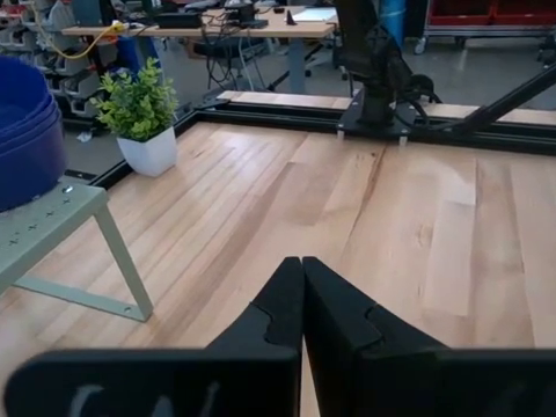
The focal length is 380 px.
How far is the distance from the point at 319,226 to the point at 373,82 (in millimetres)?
279

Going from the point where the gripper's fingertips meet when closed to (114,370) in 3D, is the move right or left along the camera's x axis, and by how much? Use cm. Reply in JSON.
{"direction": "left", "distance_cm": 2.3}

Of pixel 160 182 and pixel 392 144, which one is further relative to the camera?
pixel 392 144

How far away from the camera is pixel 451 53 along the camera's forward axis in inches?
160.70

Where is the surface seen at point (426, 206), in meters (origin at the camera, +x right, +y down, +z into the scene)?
(0.196, -0.002, 0.499)

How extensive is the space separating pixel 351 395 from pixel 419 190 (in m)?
0.51

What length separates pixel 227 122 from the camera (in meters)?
0.78

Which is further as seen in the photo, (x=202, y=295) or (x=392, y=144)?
(x=392, y=144)

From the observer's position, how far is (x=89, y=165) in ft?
8.58

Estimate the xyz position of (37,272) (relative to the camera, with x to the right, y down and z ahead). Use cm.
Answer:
(-29.0, 7.8, 44.2)

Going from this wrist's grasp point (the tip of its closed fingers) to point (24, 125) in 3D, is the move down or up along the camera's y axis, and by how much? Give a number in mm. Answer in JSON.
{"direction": "up", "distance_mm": 79}

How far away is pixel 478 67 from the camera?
3642 millimetres

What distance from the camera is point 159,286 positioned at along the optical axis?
41.2 cm

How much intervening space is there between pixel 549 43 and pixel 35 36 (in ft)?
16.00

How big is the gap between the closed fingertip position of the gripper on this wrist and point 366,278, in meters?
0.31

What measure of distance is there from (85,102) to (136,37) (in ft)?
2.23

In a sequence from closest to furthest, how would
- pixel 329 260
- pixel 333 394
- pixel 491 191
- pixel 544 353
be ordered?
pixel 544 353, pixel 333 394, pixel 329 260, pixel 491 191

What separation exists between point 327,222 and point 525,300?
0.23 meters

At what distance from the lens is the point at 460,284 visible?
386 mm

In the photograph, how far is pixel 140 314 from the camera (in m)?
0.38

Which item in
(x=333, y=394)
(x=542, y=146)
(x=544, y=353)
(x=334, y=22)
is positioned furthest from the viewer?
(x=334, y=22)

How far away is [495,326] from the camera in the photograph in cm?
34.4

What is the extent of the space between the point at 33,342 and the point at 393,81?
0.59 meters

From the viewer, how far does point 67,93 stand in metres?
3.01

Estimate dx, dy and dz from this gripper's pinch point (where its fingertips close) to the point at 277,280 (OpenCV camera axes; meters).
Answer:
(-0.008, -0.003, -0.023)

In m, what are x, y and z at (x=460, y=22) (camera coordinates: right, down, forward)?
(2.019, -2.060, 4.183)

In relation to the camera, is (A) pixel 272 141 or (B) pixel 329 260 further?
(A) pixel 272 141
